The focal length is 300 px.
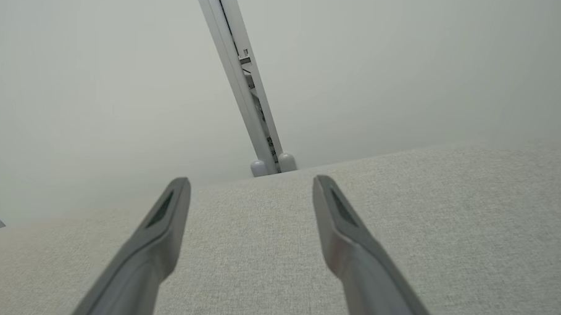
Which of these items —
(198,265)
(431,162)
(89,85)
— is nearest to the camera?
(198,265)

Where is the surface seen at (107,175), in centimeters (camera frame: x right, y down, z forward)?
(-49.0, 5.5, 82.0)

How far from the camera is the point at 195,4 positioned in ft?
1.888

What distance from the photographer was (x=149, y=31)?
604mm

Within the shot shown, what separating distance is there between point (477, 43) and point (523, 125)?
218mm

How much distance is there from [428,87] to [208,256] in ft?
1.819

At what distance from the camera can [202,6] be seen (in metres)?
0.578

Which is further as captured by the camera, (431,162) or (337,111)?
(337,111)

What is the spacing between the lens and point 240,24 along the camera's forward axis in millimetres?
603

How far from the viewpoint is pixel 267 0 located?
1.884 ft

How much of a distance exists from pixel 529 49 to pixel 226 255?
663mm

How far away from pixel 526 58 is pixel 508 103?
0.309 feet

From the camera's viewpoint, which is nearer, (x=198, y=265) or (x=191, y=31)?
(x=198, y=265)

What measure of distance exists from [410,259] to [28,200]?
1.095 metres

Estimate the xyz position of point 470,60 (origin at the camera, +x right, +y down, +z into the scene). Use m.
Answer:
(0.368, -0.189, 0.616)

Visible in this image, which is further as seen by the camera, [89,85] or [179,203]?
[89,85]

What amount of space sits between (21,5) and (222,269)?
72.0 centimetres

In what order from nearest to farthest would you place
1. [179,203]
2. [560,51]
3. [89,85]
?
[179,203]
[560,51]
[89,85]

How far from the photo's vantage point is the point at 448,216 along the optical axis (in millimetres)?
321

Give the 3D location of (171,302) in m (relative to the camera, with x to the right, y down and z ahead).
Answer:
(-0.107, 0.143, 0.298)

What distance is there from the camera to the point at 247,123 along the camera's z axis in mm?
718

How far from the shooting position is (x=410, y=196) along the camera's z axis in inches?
14.08

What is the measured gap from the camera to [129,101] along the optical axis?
692 millimetres
